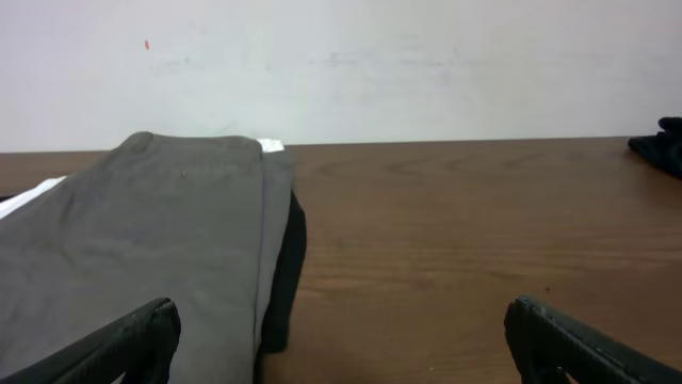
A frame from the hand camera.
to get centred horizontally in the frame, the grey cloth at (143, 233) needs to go right.
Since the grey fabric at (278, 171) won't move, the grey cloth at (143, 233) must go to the right in the image to meet it.
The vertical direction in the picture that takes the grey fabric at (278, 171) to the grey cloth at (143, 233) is down.
